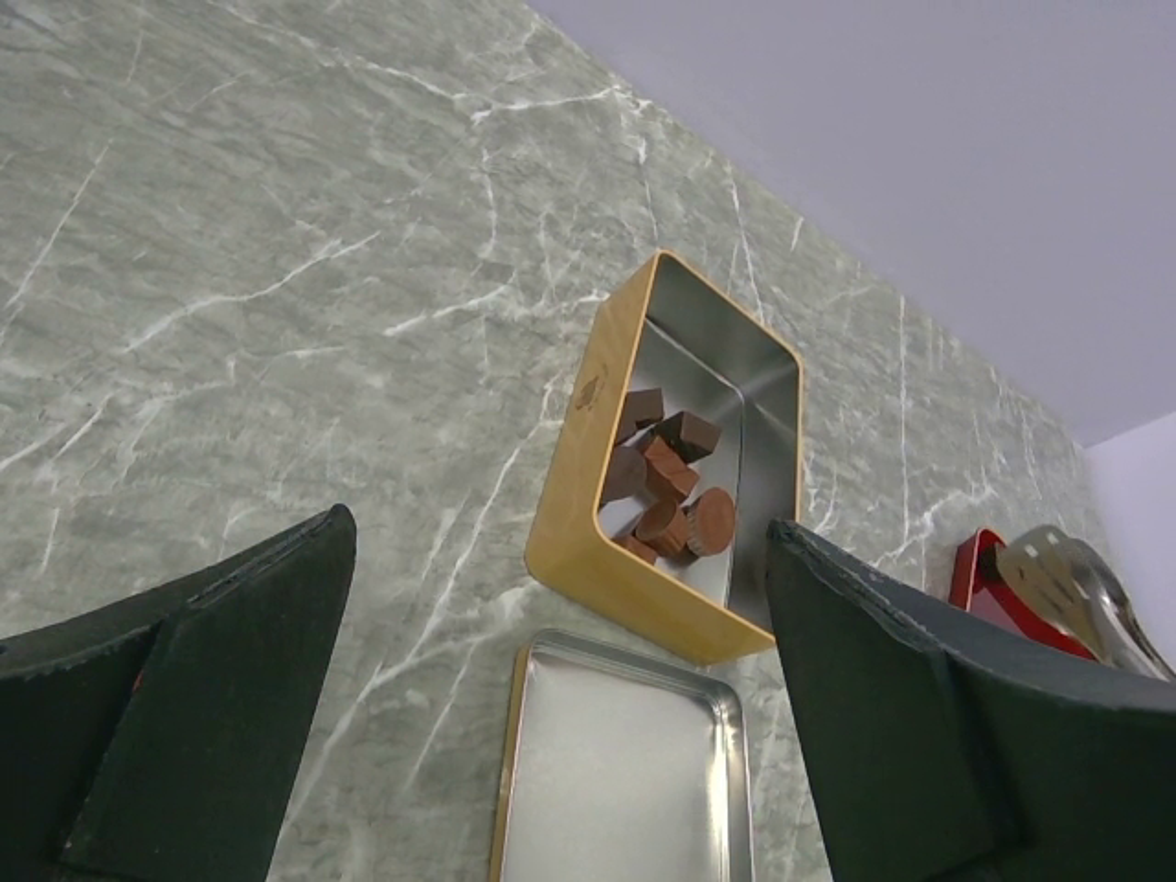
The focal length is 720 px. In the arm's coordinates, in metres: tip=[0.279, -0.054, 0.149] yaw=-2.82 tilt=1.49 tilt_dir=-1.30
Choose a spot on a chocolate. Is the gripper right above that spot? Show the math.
Chocolate: at (688, 432)
Where the gripper would land: (326, 679)
Gap right in the image ≈ 0.145 m
Gap up in the image ≈ 0.145 m
Image right, in the arm's axes = (cos(yaw), sin(yaw)) = (cos(-2.82), sin(-2.82)) = (-0.949, -0.316)
Image up, in the arm's axes = (-sin(yaw), cos(yaw)) = (0.316, -0.949)
Move = gap right * image right + gap up * image up = 0.145 * (-0.949, -0.316) + 0.145 * (0.316, -0.949) = (-0.092, -0.183) m
New position = tip + move = (0.279, -0.054) + (-0.092, -0.183) = (0.187, -0.237) m
Length of the move = sqrt((-0.092)^2 + (-0.183)^2) = 0.205 m
Lined up (within 0.02 m)? 0.205 >= 0.02, so no
